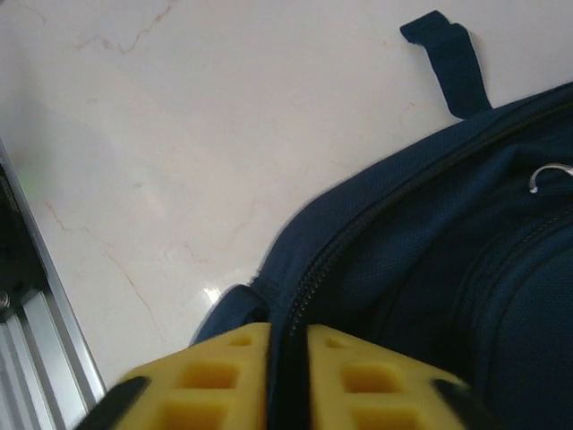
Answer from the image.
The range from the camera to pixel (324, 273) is 91 mm.
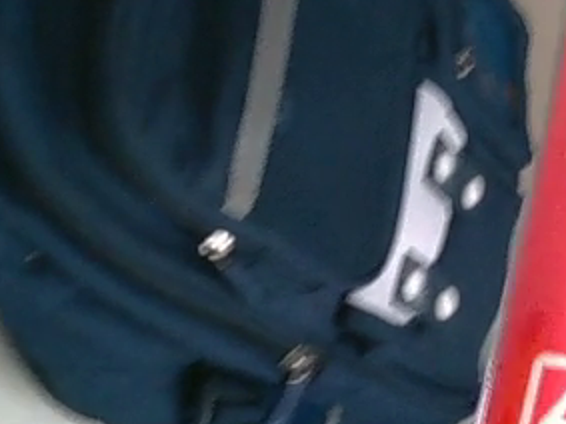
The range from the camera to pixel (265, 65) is 249 mm.
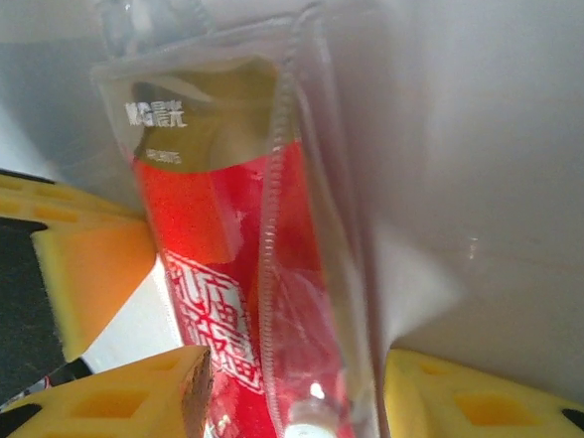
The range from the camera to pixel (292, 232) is 86 mm.
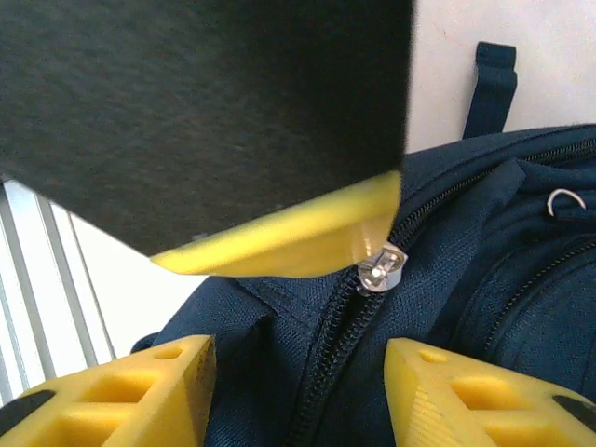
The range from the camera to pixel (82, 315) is 247 mm.
